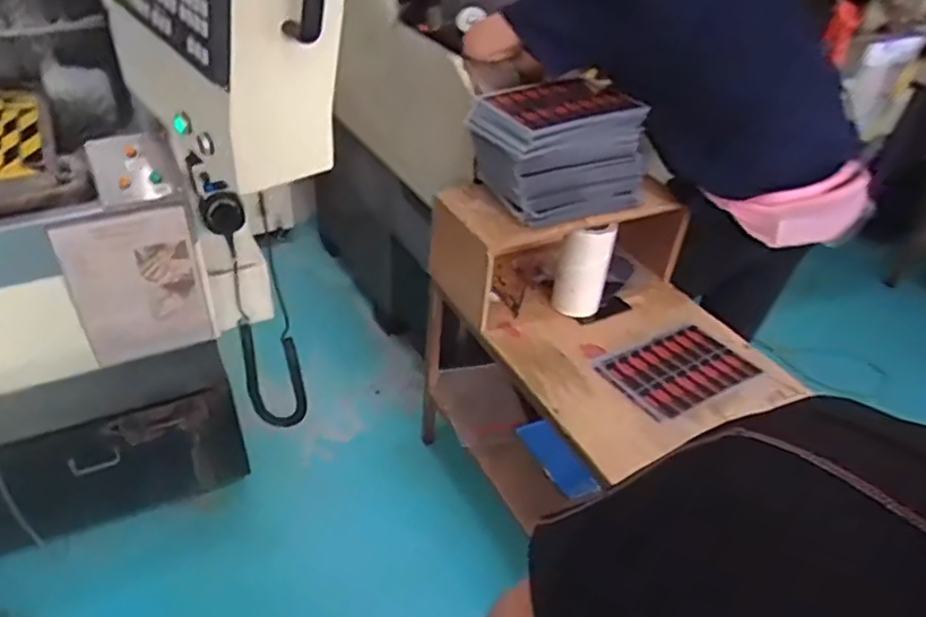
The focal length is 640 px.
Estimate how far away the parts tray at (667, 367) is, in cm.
127.6
